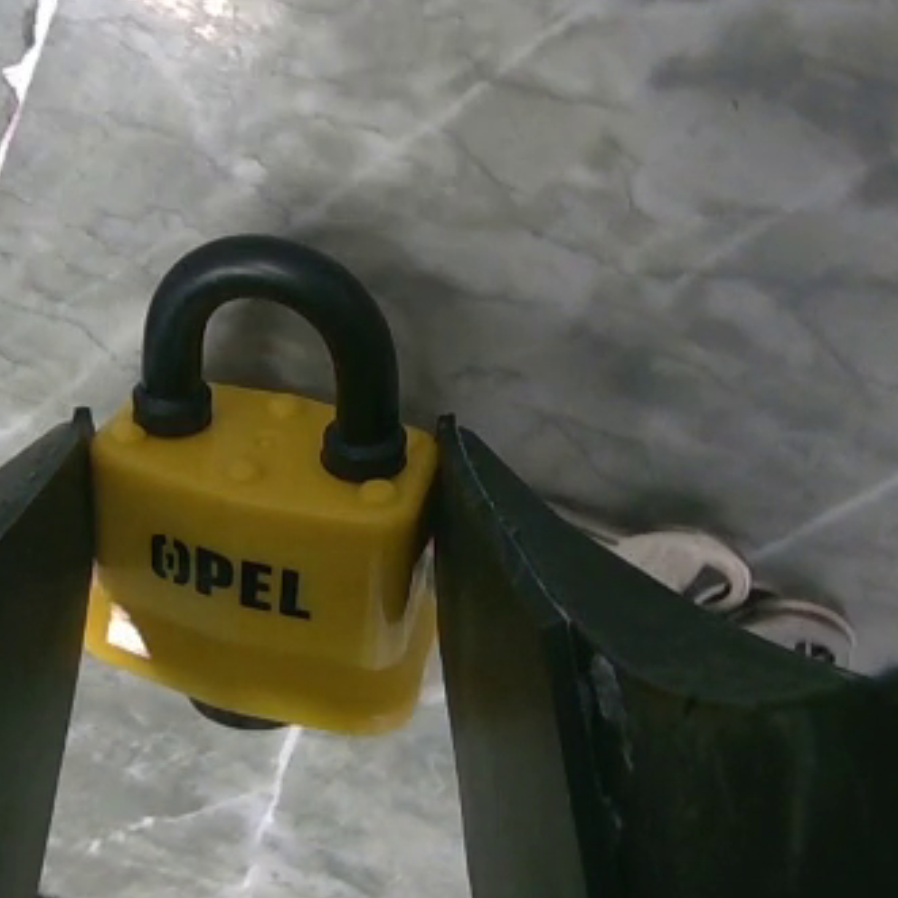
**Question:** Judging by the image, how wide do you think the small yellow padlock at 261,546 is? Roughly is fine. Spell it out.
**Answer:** forty-one millimetres

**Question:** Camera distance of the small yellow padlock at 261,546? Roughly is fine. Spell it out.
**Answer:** one hundred twenty-nine millimetres

